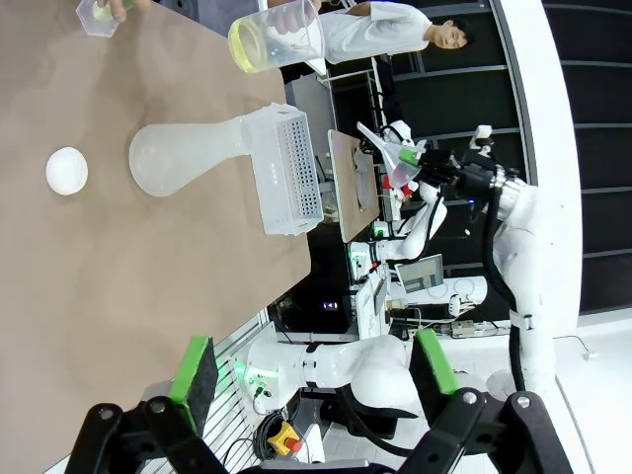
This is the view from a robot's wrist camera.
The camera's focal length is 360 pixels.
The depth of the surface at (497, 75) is 391.2 centimetres.
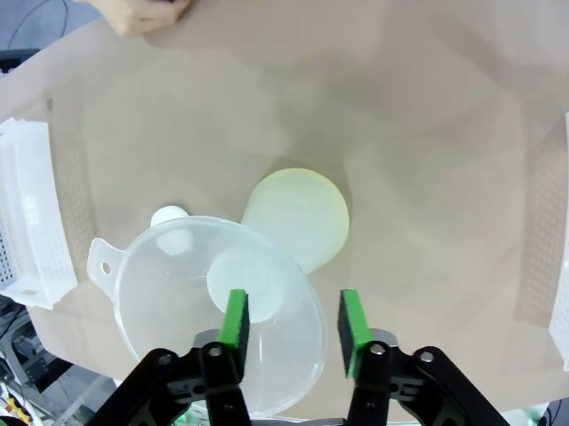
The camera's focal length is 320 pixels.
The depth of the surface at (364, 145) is 30.0 centimetres.
